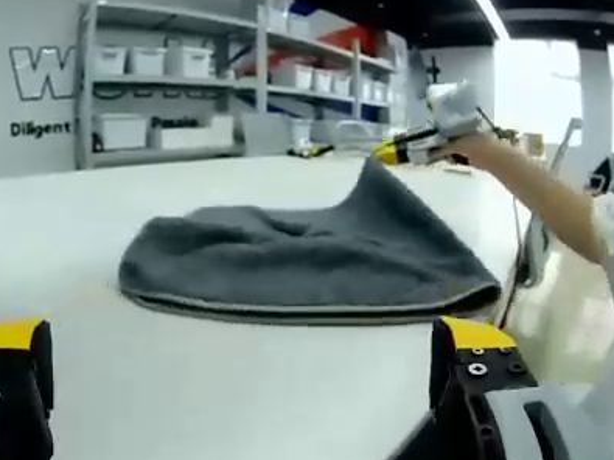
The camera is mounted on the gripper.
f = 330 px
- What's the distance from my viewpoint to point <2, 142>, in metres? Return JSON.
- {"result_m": 1.66}
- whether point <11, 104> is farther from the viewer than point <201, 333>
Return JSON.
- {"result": true}
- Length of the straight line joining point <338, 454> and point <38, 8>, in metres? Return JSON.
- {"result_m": 3.14}
